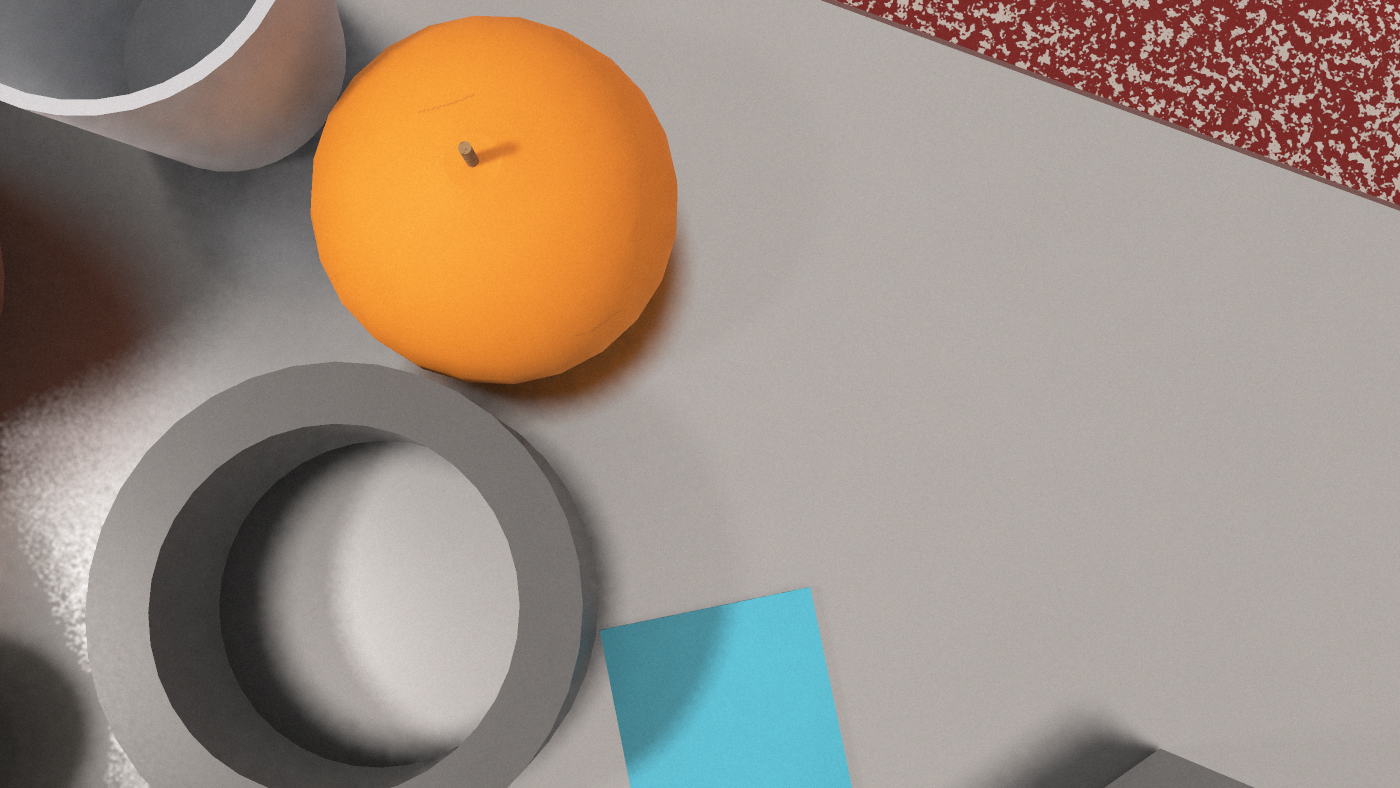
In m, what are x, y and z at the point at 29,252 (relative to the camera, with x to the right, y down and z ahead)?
(-0.161, -0.034, 0.384)

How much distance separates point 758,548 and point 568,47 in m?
0.12

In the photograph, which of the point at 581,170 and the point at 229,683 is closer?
the point at 581,170

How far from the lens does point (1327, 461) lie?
0.38 m

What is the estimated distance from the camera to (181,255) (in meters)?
0.38

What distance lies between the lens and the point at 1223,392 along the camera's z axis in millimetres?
380

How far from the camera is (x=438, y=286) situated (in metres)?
0.32

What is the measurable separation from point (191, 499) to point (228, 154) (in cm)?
8.1

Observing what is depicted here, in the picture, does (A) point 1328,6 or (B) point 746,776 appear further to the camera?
(A) point 1328,6

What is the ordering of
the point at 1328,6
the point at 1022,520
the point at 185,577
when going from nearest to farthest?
the point at 185,577, the point at 1022,520, the point at 1328,6

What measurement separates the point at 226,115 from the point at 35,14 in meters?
0.06

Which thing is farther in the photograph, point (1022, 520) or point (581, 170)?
point (1022, 520)

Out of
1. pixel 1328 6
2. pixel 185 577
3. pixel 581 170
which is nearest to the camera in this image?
pixel 581 170

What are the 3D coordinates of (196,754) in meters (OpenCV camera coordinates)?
(-0.102, 0.073, 0.325)

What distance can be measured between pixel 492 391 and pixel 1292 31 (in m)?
0.98

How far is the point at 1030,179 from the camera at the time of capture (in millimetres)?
385

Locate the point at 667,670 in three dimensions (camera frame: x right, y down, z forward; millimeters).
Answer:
(-7, 64, 370)

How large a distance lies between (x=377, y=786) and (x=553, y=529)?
66 millimetres

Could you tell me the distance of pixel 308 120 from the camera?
37.3 cm

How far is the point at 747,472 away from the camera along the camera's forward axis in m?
0.38

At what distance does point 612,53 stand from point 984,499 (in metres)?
0.14

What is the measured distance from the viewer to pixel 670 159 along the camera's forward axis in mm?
342

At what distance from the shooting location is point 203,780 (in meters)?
0.32
